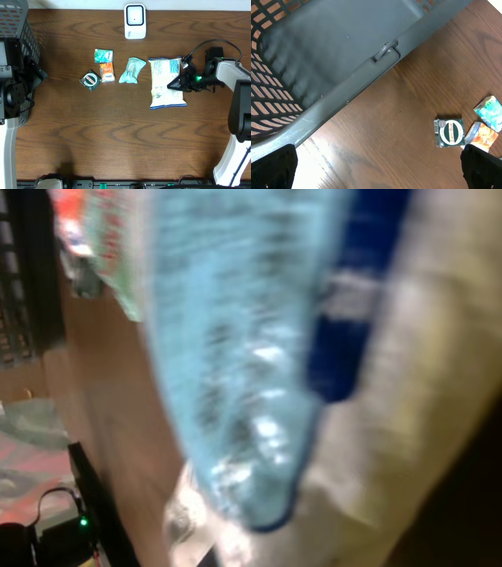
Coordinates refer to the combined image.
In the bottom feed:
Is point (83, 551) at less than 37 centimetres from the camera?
Nope.
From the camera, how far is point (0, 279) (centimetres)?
Somewhere near 45.6 centimetres.
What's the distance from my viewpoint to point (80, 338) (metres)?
Looks like 0.446 metres.
